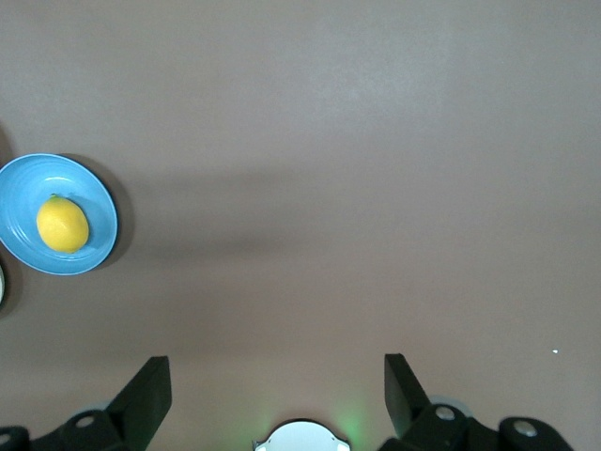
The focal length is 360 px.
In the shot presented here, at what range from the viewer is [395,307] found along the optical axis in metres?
0.638

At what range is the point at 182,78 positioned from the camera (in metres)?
0.535

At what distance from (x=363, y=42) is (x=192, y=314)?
52.2 centimetres

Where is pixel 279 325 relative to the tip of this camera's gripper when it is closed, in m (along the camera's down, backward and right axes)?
(0.116, -0.485, -0.031)

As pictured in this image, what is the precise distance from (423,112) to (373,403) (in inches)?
21.10

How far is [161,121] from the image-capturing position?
552 millimetres

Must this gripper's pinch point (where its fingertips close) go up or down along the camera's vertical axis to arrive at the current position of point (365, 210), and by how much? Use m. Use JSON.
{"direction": "up", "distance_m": 0.086}

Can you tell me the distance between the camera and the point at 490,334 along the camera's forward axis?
654 mm

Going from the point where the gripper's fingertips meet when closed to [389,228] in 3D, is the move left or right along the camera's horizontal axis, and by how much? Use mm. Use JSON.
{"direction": "right", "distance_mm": 153}

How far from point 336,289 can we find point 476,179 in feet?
0.952

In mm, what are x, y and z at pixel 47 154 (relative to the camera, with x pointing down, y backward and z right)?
(-109, -539, -382)

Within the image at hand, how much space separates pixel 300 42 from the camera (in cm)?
52.2

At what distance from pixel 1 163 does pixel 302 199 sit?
48.0 cm

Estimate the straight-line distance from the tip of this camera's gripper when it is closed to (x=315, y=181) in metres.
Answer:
0.435

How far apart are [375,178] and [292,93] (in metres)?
0.181

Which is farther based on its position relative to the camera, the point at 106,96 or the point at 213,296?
the point at 213,296

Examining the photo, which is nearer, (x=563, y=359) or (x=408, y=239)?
(x=408, y=239)

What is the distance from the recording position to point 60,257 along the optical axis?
0.599m

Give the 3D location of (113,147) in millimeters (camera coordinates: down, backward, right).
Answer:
(-125, -563, -296)

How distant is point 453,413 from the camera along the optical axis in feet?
0.336

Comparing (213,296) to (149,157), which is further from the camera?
(213,296)

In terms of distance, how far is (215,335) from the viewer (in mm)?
654

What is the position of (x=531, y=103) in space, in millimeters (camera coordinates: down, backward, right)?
(-186, -544, 345)

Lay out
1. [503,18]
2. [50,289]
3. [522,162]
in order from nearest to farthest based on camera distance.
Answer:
[503,18], [522,162], [50,289]

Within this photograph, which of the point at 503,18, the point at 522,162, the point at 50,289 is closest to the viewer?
the point at 503,18

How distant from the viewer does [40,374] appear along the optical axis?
26.72 inches

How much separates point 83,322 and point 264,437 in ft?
1.341
